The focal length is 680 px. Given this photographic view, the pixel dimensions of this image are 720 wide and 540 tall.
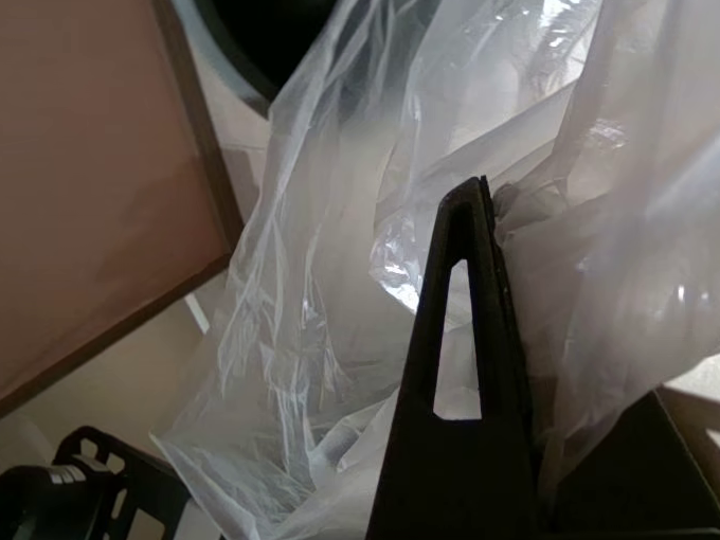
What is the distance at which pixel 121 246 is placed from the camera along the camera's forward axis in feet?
3.233

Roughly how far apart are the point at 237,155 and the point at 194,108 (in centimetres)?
8.9

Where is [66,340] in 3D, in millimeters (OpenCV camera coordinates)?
(-382, 90, 957)

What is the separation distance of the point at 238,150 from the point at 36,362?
387 mm

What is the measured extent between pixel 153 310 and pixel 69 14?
41.4 cm

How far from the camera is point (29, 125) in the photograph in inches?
33.73

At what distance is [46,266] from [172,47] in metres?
0.333

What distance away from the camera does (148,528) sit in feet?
2.407

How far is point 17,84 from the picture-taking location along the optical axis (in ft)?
2.742

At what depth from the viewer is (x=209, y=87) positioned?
3.297ft

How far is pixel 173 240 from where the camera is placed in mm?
1044

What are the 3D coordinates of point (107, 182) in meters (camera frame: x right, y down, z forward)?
(-0.331, -0.117, 0.948)

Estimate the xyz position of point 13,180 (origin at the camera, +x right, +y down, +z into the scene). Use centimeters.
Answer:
(-40.7, -10.8, 86.0)

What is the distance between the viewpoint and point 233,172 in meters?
1.073

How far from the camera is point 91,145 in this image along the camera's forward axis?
92.1 centimetres

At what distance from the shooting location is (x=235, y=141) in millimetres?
1032
